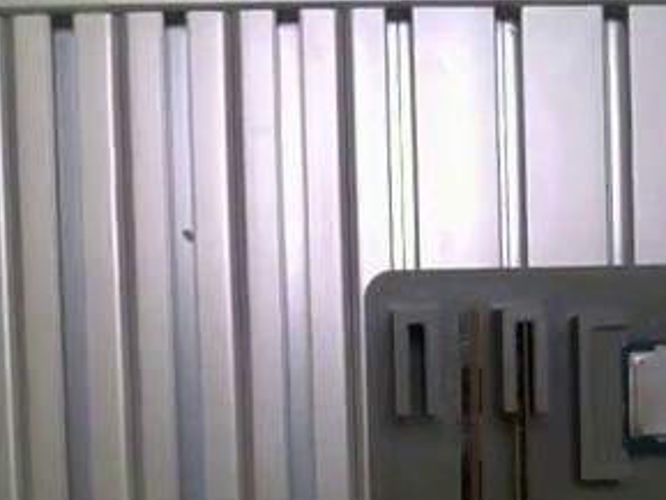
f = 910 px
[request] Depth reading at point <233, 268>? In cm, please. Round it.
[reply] That's 33 centimetres.
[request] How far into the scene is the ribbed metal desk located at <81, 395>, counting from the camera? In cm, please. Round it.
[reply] Its depth is about 33 centimetres.
